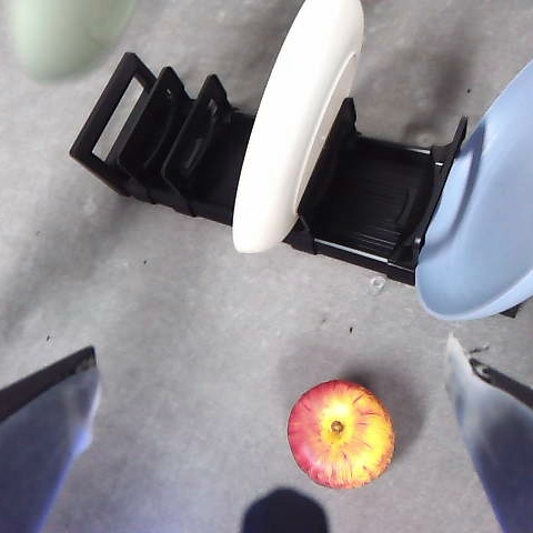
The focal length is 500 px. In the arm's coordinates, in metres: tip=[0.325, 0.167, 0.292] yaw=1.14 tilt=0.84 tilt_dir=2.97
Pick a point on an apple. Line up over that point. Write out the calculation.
Apple: at (341, 434)
Where the gripper would land: (366, 439)
Error right in the picture ≈ -0.016 m
Error up in the picture ≈ 0.004 m
Picture right, in the arm's axes = (cos(yaw), sin(yaw)) = (cos(1.14), sin(1.14)) = (0.418, 0.909)
Picture up, in the arm's axes = (-sin(yaw), cos(yaw)) = (-0.909, 0.418)
Move = error right * picture right + error up * picture up = -0.016 * (0.418, 0.909) + 0.004 * (-0.909, 0.418) = (-0.010, -0.013) m
Target = tip + move = (0.325, 0.167) + (-0.010, -0.013) = (0.315, 0.154) m
Length of the move = sqrt((-0.010)^2 + (-0.013)^2) = 0.016 m
Lined up to begin with (within 0.02 m)? 0.016 < 0.02, so yes
